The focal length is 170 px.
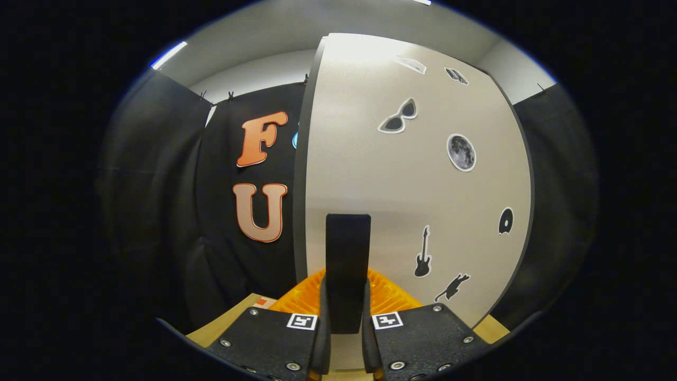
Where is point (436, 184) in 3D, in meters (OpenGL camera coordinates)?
(0.085, 0.014, -0.143)

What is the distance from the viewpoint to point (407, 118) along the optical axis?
5.66 inches

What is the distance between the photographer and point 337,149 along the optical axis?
14.5 centimetres

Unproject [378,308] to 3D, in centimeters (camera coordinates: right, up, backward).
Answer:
(2.0, -7.1, -7.7)

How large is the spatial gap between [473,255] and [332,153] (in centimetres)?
19.2

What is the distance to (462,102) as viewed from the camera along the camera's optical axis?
0.462ft

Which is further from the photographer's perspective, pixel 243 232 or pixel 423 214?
pixel 243 232

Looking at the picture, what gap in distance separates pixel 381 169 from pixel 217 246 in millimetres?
870

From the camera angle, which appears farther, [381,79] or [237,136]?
[237,136]

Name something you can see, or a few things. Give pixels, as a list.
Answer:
- pale wooden table (232,317)

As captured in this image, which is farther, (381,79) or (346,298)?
(381,79)

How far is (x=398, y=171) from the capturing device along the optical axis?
0.144m

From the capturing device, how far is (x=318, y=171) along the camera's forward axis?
0.145 metres

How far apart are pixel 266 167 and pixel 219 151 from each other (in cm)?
34.2

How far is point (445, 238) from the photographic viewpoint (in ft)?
0.469

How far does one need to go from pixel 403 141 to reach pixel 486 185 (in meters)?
0.110

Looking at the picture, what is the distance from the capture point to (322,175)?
5.70 inches

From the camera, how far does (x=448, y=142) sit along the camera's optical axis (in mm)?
143
